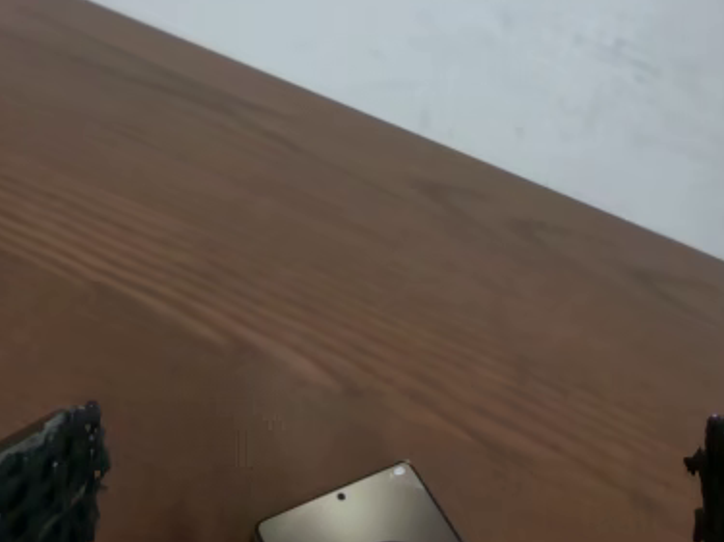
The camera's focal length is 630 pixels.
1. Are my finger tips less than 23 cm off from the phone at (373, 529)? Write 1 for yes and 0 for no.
1
